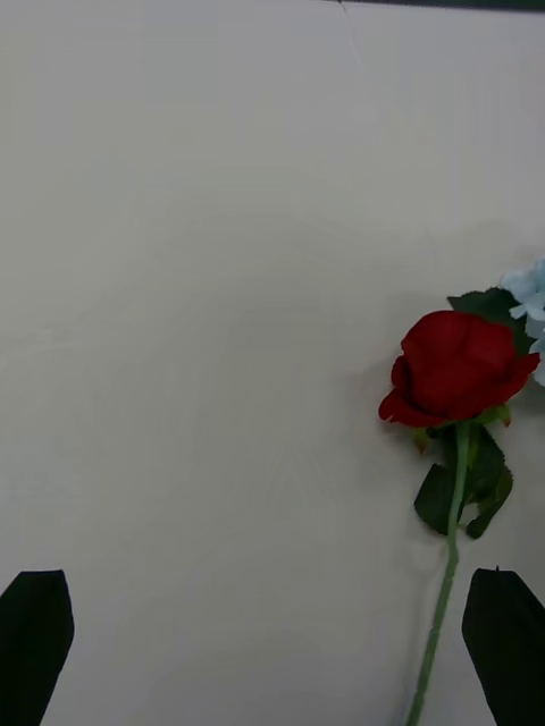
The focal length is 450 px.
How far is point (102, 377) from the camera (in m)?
0.266
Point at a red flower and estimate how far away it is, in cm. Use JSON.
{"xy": [442, 366], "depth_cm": 25.3}
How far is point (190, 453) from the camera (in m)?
0.265
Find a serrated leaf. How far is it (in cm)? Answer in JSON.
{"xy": [494, 303], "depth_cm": 33.6}
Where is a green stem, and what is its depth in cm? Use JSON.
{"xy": [462, 432], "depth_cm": 27.0}
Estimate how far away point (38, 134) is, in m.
0.302
